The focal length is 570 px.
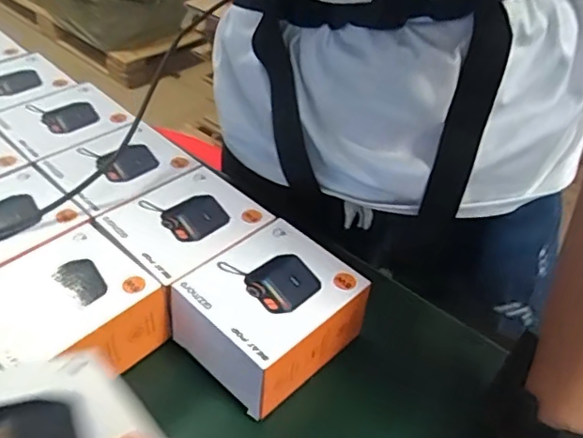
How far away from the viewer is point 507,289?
549 mm

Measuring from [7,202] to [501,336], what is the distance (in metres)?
0.476

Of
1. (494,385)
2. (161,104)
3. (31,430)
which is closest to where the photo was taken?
(31,430)

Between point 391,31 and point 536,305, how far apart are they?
0.307m

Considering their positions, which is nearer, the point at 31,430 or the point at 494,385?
the point at 31,430

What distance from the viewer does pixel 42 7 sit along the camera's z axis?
7.008 feet

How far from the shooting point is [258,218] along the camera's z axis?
46.6cm

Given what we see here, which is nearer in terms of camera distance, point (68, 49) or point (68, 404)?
point (68, 404)

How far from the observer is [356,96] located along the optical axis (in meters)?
0.433

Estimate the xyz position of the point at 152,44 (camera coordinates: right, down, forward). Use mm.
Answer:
(-519, -650, 2113)

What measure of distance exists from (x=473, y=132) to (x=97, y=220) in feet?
0.998

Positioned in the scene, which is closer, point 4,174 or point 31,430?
point 31,430

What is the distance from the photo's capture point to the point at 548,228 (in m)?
0.532

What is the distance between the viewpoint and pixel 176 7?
2182 mm

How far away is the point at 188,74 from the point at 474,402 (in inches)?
76.76

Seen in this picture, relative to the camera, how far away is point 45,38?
2279mm

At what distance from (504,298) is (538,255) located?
2.09 inches

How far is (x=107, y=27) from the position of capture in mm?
2042

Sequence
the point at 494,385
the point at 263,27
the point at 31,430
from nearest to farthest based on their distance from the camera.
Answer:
1. the point at 31,430
2. the point at 494,385
3. the point at 263,27

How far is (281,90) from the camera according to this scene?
46.0 centimetres

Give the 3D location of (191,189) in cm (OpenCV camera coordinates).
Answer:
(-8.7, -2.6, 48.9)

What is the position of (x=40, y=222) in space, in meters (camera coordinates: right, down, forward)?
(-0.198, 0.003, 0.446)

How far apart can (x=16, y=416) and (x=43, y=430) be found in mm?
16
